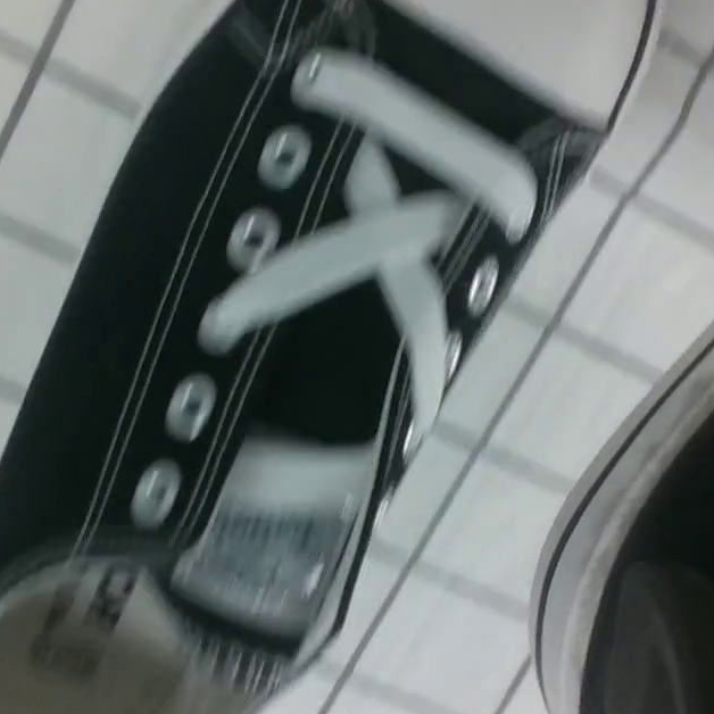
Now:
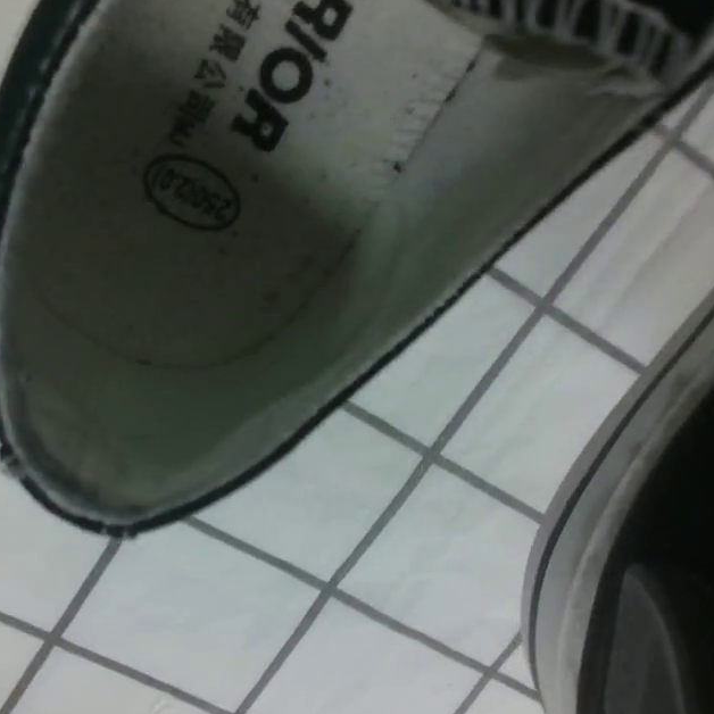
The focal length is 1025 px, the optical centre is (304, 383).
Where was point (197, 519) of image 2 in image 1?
out of view
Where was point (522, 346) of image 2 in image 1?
[334, 702]
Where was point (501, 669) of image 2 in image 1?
out of view
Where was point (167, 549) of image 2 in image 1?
out of view
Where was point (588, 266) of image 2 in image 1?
[372, 643]
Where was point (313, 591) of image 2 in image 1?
out of view
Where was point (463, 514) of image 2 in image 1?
out of view
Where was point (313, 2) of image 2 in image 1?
hidden
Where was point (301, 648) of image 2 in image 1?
out of view
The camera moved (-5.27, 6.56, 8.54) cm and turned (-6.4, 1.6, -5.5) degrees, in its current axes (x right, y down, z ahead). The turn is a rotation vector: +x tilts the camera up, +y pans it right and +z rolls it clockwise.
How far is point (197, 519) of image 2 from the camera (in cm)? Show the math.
Same point in image 1: out of view, so can't triangulate
Depth by eye ≈ 22.4 cm
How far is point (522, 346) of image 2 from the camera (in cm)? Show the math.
Same point in image 1: (334, 702)
Lens distortion: small
Corrected for the turn = (334, 702) rotated by (6.4, -1.6, 5.5) degrees = (280, 580)
Disparity in x = 280 − 522 = -242 px
Pixels from centre = 280 − 304 = -24 px
Depth = (focal length × move right − pixels from centre × move ahead) ÷ disparity = (1025 × (-5.27) − (-24) × 8.54) ÷ (-242) = (-5401.75 − (-204.96)) ÷ (-242) = -5196.79 ÷ (-242) = 21.5 cm
